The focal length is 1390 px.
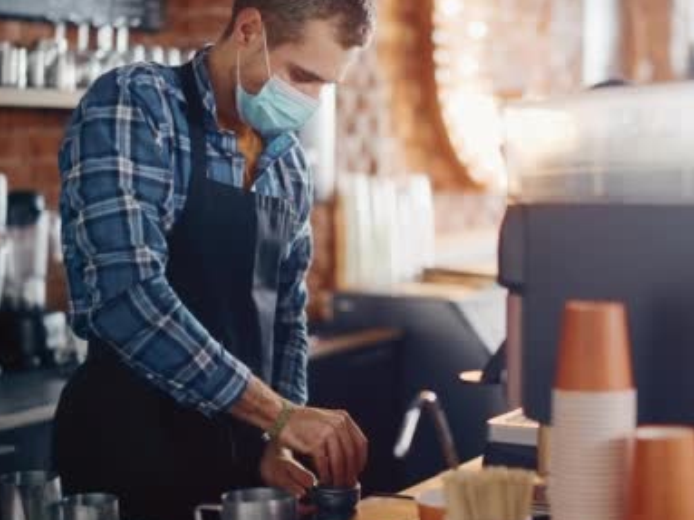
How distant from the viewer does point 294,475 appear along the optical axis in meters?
2.36

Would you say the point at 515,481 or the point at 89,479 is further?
the point at 89,479

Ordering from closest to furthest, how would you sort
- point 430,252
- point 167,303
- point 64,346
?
point 167,303
point 64,346
point 430,252

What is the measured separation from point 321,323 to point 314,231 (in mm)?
314

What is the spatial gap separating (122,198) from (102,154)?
0.28ft

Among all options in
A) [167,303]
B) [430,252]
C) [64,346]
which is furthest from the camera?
[430,252]

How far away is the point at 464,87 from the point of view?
5.60 metres

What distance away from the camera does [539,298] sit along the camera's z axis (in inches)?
67.1

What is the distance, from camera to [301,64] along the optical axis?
2525 millimetres

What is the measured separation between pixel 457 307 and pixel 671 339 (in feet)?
9.55

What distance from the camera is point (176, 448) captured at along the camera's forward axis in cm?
254

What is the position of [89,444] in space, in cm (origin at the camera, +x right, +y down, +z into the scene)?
(-47, 34, 257)

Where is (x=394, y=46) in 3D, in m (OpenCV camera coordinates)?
(0.18, -0.84, 5.43)

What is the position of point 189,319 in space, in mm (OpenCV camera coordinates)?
(-265, 101, 2362)

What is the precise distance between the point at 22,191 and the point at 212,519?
1763 millimetres

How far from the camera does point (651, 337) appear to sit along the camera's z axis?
1621mm

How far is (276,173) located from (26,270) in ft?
4.36

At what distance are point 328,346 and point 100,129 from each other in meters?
1.96

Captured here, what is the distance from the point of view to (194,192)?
8.25 feet

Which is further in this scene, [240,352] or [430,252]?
[430,252]

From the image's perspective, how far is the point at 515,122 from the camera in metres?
1.84

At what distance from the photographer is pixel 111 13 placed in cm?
419

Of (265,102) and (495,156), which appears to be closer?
(265,102)
